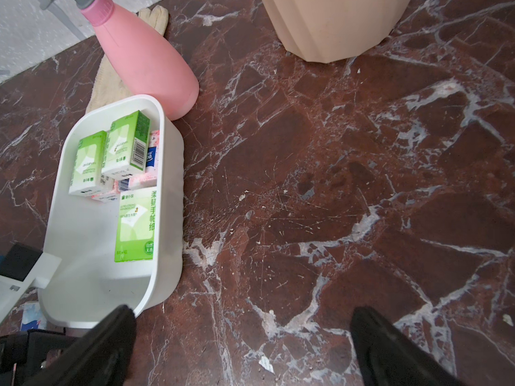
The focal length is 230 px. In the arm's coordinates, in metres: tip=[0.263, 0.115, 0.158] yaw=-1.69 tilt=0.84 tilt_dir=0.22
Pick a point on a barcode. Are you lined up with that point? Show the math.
Barcode: at (138, 161)
Spot straight below the gripper: (296, 284)
Gap right in the picture ≈ -0.176 m
Gap up in the picture ≈ 0.131 m
Picture right, in the arm's axes = (cos(yaw), sin(yaw)) = (cos(-1.69), sin(-1.69)) = (-0.119, -0.993)
Picture up, in the arm's axes = (-sin(yaw), cos(yaw)) = (0.993, -0.119)
Move = gap right · picture right + gap up · picture up = -0.176 · (-0.119, -0.993) + 0.131 · (0.993, -0.119) = (0.151, 0.159) m
New position = tip + move = (0.263, 0.115) + (0.151, 0.159) = (0.414, 0.274) m
Distance to move = √(0.151² + 0.159²) = 0.219 m
Lined up (within 0.02 m)? 0.219 ≥ 0.02, so no
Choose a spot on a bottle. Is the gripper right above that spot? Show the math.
Bottle: at (149, 65)
Spot straight below the gripper: (296, 284)
Gap right in the picture ≈ -0.146 m
Gap up in the picture ≈ 0.229 m
Picture right, in the arm's axes = (cos(yaw), sin(yaw)) = (cos(-1.69), sin(-1.69)) = (-0.119, -0.993)
Picture up, in the arm's axes = (-sin(yaw), cos(yaw)) = (0.993, -0.119)
Move = gap right · picture right + gap up · picture up = -0.146 · (-0.119, -0.993) + 0.229 · (0.993, -0.119) = (0.245, 0.118) m
New position = tip + move = (0.263, 0.115) + (0.245, 0.118) = (0.508, 0.233) m
Distance to move = √(0.245² + 0.118²) = 0.272 m
Lined up (within 0.02 m)? 0.272 ≥ 0.02, so no
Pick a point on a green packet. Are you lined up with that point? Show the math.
Green packet: at (136, 224)
Spot straight below the gripper: (296, 284)
Gap right in the picture ≈ -0.155 m
Gap up in the picture ≈ 0.055 m
Picture right, in the arm's axes = (cos(yaw), sin(yaw)) = (cos(-1.69), sin(-1.69)) = (-0.119, -0.993)
Picture up, in the arm's axes = (-sin(yaw), cos(yaw)) = (0.993, -0.119)
Move = gap right · picture right + gap up · picture up = -0.155 · (-0.119, -0.993) + 0.055 · (0.993, -0.119) = (0.073, 0.147) m
New position = tip + move = (0.263, 0.115) + (0.073, 0.147) = (0.336, 0.262) m
Distance to move = √(0.073² + 0.147²) = 0.164 m
Lined up (within 0.02 m)? 0.164 ≥ 0.02, so no
